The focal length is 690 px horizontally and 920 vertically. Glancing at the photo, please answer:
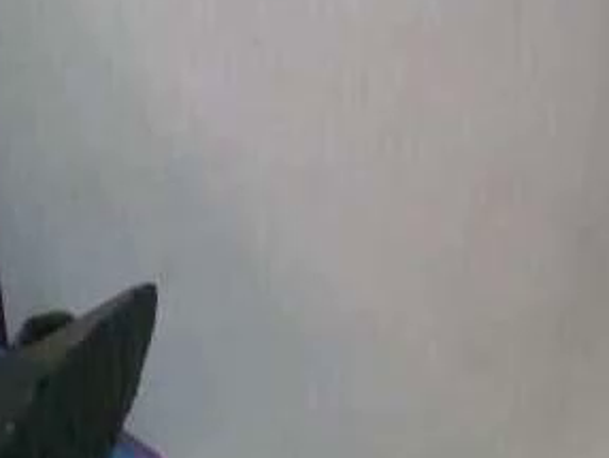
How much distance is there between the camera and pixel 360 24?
35.7 cm

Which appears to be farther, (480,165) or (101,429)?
(480,165)

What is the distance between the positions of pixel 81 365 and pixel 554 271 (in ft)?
1.055

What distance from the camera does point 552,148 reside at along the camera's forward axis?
356 millimetres

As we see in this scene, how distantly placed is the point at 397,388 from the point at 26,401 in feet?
1.102

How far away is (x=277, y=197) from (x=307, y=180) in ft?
0.061

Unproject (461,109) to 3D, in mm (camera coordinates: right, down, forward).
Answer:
(82, -46, 360)

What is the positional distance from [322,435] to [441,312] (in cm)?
9.8

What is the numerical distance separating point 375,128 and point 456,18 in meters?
0.059

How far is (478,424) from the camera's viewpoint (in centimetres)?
40.7

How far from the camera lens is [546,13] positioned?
33.9 centimetres

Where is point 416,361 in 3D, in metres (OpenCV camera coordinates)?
(0.066, 0.059, 0.402)

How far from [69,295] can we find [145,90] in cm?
11.1

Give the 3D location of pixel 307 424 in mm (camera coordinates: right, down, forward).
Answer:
(2, 92, 426)

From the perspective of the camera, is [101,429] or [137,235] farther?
[137,235]

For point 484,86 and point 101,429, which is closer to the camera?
point 101,429

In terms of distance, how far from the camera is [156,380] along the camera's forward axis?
0.436 m

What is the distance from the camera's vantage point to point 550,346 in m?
0.386

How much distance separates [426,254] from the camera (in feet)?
1.259

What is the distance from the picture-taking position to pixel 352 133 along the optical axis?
0.373 metres

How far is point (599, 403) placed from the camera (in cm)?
39.0
